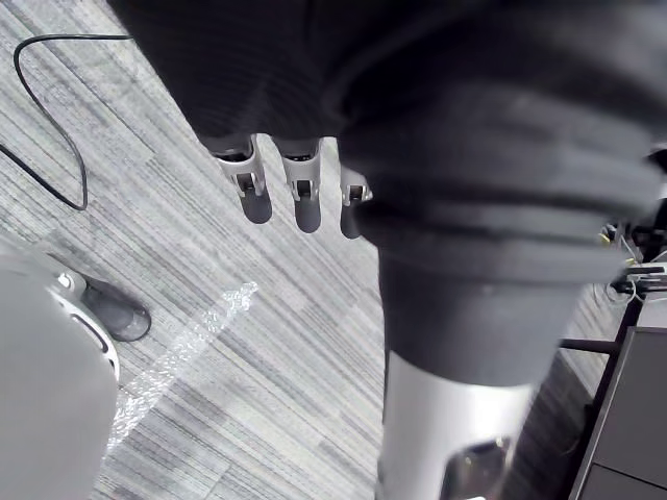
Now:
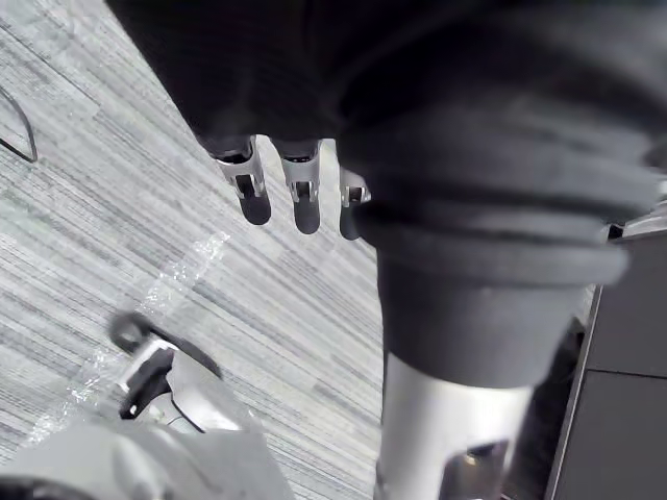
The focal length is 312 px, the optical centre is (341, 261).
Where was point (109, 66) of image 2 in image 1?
[169, 114]
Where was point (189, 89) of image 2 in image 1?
on the gripper
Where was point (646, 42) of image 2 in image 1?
on the gripper
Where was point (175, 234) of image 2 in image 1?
[208, 283]
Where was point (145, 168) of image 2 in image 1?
[189, 216]
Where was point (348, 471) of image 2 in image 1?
out of view
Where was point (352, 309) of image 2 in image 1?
[367, 366]
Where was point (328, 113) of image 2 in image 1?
on the gripper
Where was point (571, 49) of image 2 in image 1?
on the gripper
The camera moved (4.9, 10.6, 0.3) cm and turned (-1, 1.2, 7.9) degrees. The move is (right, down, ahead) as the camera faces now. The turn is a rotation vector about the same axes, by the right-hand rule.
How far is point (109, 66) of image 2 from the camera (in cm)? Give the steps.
In image 1: (169, 114)
Lens distortion: small
Without the rotation = (169, 114) rotated by (1, -1.2, -7.9) degrees = (140, 132)
Parallax in y = 132 - 66 = 66 px
Pixels from centre = 132 - 261 = -129 px
Depth = (focal length * move down - pixels from centre * move ahead) / parallax = (312 * 10.6 - (-129) * 0.3) / 66 = (3307.2 - (-38.7)) / 66 = 3345.9 / 66 = 50.7 cm
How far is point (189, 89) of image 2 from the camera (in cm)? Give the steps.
In image 1: it moves with the camera, so can't triangulate
Estimated depth ≈ 7.5 cm
